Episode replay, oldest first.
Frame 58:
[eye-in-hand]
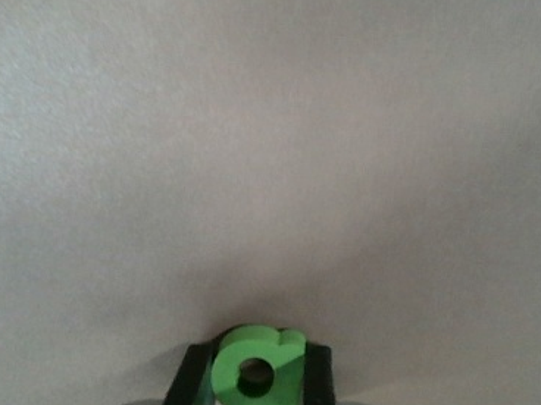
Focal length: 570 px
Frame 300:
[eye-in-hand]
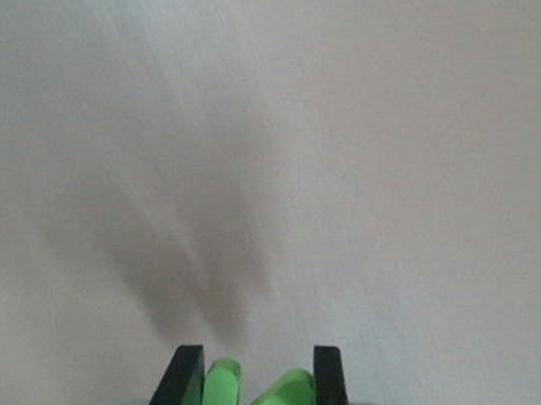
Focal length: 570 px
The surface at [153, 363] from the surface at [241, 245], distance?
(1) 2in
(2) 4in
1
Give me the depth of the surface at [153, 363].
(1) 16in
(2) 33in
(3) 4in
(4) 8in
4
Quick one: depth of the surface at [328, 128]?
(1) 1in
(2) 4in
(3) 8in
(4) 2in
3
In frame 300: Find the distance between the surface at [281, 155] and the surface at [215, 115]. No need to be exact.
1in
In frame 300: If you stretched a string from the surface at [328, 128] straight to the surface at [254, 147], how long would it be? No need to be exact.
1in
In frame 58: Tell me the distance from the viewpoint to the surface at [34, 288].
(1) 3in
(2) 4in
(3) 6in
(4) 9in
3
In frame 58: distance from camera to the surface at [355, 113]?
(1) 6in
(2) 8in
1
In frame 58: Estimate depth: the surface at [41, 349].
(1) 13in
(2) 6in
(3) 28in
2
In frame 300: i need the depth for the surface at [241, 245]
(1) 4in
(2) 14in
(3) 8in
3
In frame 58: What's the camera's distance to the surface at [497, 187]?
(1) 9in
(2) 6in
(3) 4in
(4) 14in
2
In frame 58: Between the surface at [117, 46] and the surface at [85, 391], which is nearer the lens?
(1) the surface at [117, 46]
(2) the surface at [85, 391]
1
